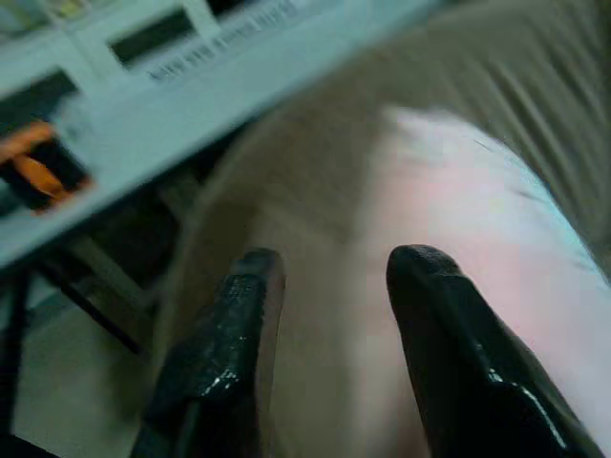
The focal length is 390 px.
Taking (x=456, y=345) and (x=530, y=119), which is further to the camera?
(x=530, y=119)

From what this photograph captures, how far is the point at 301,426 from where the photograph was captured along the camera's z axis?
0.240 metres

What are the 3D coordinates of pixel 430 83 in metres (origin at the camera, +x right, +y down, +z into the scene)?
(0.133, -0.156, 0.422)

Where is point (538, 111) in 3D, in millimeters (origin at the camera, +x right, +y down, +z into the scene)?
(260, -130, 437)

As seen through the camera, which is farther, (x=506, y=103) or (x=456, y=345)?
(x=506, y=103)

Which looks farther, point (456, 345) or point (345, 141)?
point (345, 141)

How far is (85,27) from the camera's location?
2.802 feet

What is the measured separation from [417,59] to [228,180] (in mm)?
249

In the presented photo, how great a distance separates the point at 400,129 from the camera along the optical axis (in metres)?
0.407

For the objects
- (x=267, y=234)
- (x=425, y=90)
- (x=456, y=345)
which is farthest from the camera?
(x=425, y=90)

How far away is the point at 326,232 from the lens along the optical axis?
35.3cm

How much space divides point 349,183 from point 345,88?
0.110 metres

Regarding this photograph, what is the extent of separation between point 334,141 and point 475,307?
339 millimetres

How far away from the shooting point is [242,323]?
0.064 meters

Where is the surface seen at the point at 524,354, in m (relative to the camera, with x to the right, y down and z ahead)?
(0.034, 0.020, 0.062)

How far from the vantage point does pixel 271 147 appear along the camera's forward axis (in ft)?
1.270

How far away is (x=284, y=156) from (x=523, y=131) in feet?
0.894

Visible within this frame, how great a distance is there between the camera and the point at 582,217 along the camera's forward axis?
46.4 centimetres

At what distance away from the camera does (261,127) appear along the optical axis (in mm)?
400

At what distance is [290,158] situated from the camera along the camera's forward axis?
0.383m

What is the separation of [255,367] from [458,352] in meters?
0.033

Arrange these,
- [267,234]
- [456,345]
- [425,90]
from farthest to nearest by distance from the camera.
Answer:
[425,90]
[267,234]
[456,345]
